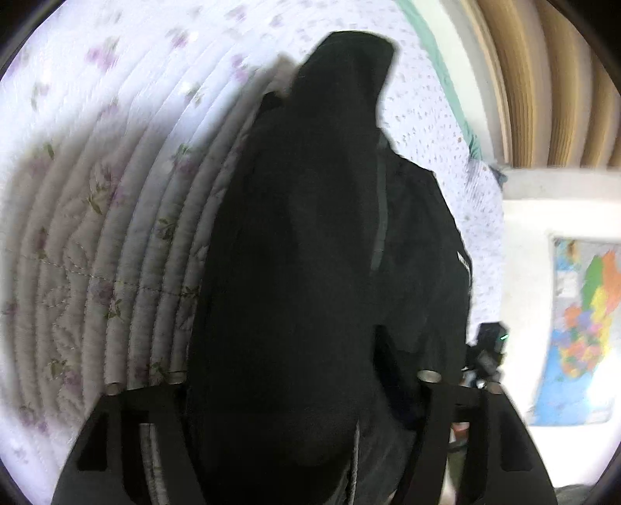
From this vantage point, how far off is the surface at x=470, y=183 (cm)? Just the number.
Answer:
70.0
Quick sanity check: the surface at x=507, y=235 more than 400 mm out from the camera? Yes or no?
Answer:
Yes
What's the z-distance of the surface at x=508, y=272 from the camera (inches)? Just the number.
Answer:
33.1
